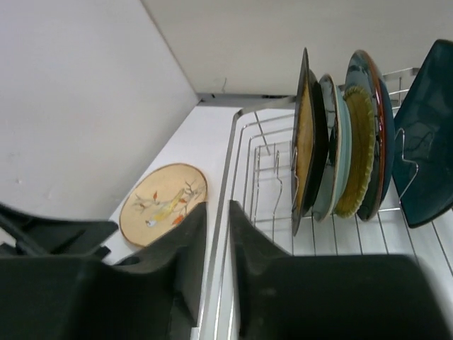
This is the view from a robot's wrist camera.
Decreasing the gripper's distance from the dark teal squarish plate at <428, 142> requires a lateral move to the right.
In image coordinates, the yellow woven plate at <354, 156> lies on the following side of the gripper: right.
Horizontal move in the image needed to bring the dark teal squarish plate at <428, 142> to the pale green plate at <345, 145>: left.
